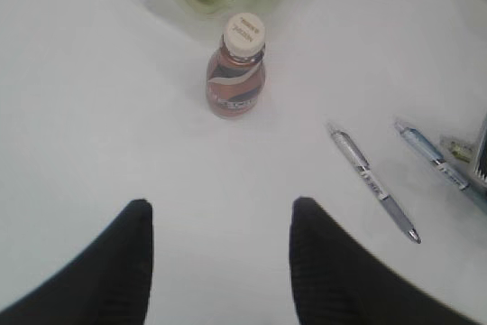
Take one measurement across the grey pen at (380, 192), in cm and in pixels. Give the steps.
Actual size ≈ 14.0 cm
Endpoints: (334, 128), (415, 242)
Size in pixels = √((415 - 334)² + (242 - 128)²) = 140 px
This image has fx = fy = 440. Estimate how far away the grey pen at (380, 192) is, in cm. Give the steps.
Distance = focal length · actual size / size in pixels = 440 · 14.0 / 140 = 44.0 cm
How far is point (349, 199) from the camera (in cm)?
46.7
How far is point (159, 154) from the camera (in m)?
0.474
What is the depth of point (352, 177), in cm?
47.3
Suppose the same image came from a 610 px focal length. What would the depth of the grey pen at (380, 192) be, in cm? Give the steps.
Distance = focal length · actual size / size in pixels = 610 · 14.0 / 140 = 61.0 cm
